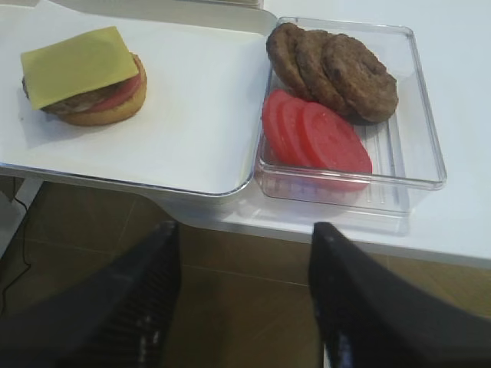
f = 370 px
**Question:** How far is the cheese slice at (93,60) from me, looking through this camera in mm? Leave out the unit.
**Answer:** 331

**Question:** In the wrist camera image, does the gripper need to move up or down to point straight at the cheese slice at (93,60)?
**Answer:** up

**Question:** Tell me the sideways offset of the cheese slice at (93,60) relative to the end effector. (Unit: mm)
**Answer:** left by 133

